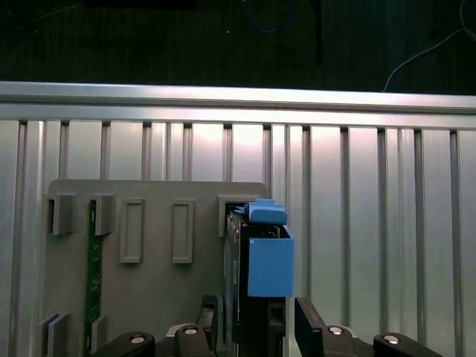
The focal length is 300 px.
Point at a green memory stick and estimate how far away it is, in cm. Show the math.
Location: (92, 261)
Endpoints: (91, 339), (95, 203)
Apparent size = √((95 − 91)² + (339 − 203)²) = 136 px
Physical size ≈ 11.6 cm
Depth = focal length × physical size ÷ apparent size = 300 × 11.6 ÷ 136 = 25.6 cm
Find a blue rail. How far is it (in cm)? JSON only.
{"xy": [269, 264], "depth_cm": 13.1}
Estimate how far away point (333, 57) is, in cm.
115.0
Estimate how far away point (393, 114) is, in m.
0.304
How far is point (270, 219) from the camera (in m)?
0.129
